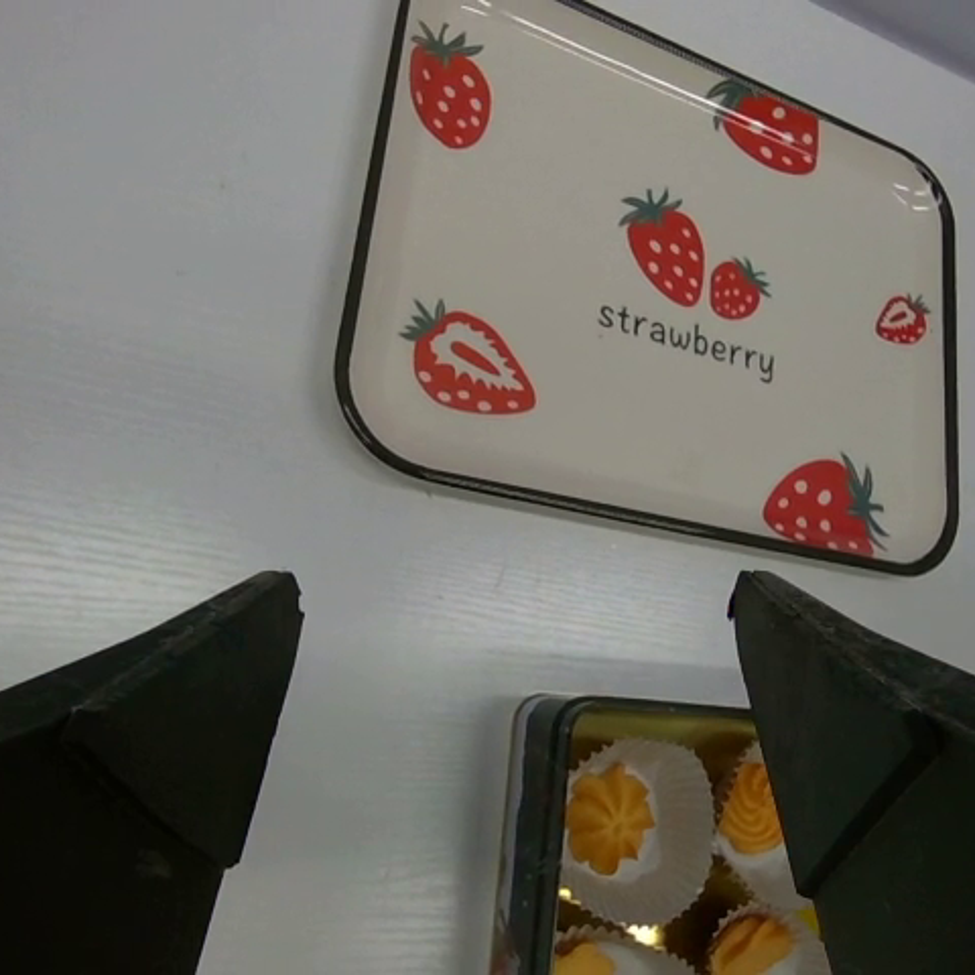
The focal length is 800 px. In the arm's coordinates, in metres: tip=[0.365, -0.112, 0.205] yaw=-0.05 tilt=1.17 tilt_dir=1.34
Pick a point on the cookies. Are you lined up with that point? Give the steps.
Cookies: pixel (626, 821)
Where the gripper would land if lowered vertically: (344, 642)
Gap right in the image: about 0.124 m
Gap up in the image: about -0.075 m
Image right, in the arm's axes = (cos(yaw), sin(yaw)) = (cos(-0.05), sin(-0.05)) = (0.999, -0.050)
Image up, in the arm's axes = (-sin(yaw), cos(yaw)) = (0.050, 0.999)
Move = gap right * image right + gap up * image up = 0.124 * (0.999, -0.050) + (-0.075) * (0.050, 0.999) = (0.120, -0.081) m
New position = tip + move = (0.365, -0.112) + (0.120, -0.081) = (0.485, -0.193) m
Length of the move = sqrt(0.120^2 + (-0.081)^2) = 0.145 m
Lined up (within 0.02 m)? 0.145 >= 0.02, so no
